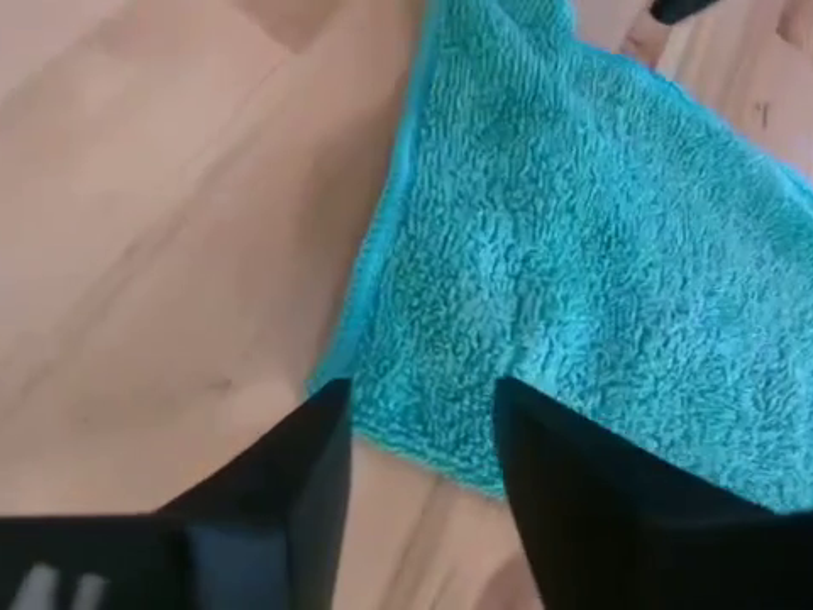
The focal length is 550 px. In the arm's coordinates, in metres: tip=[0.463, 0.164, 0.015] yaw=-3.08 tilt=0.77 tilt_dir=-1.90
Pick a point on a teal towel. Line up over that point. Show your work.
Teal towel: pixel (622, 270)
Going straight down, the gripper lands at: (396, 412)
Gap right in the image: about 0.071 m
Gap up in the image: about 0.045 m
Image right, in the arm's axes = (cos(yaw), sin(yaw)) = (cos(-3.08), sin(-3.08)) = (-0.998, -0.062)
Image up, in the arm's axes = (-sin(yaw), cos(yaw)) = (0.062, -0.998)
Move = gap right * image right + gap up * image up = 0.071 * (-0.998, -0.062) + 0.045 * (0.062, -0.998) = (-0.068, -0.049) m
Target = tip + move = (0.463, 0.164) + (-0.068, -0.049) = (0.395, 0.115) m
Length of the move = sqrt((-0.068)^2 + (-0.049)^2) = 0.084 m
Lined up to begin with (within 0.02 m)? 0.084 >= 0.02, so no
